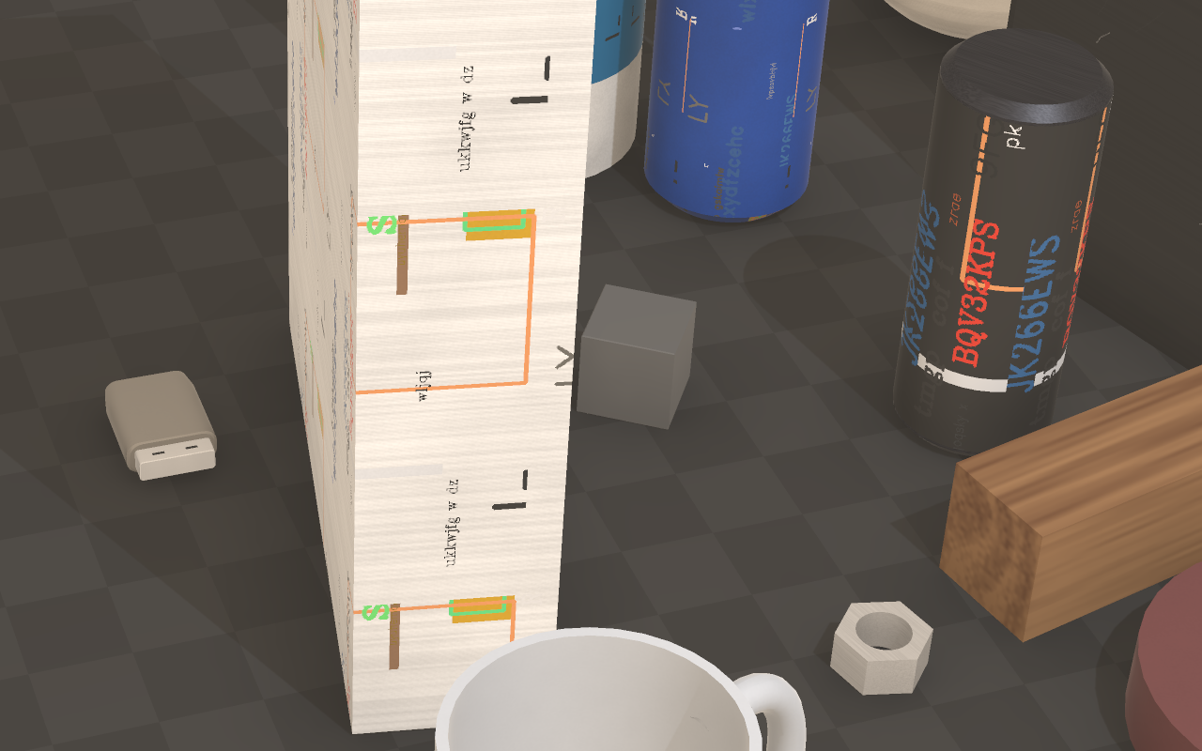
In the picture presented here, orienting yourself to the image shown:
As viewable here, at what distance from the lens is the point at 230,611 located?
2.939 feet

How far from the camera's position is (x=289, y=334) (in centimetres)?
100.9

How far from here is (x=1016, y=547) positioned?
0.893 m

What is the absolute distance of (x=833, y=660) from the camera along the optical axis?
2.915 feet

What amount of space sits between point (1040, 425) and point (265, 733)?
0.280 m

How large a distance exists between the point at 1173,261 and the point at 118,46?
1.352ft

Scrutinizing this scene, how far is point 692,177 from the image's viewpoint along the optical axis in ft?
3.490

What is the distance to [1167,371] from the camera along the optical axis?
1.021 m

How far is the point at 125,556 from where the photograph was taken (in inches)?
35.96

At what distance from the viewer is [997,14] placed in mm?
1154

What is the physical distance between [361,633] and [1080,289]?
1.100ft

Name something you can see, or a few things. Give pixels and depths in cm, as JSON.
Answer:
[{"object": "cube", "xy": [636, 356], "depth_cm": 96.5}, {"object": "nut", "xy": [886, 633], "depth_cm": 89.6}]

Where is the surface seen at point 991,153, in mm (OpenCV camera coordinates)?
(117, -67, 905)

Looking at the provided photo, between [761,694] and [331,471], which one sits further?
[331,471]

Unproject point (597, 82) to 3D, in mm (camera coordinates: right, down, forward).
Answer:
(-1, -105, 1074)

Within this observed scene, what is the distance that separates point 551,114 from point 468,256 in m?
0.046

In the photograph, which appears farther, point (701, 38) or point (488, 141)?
point (701, 38)

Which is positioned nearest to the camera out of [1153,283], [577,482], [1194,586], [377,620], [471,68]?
[471,68]
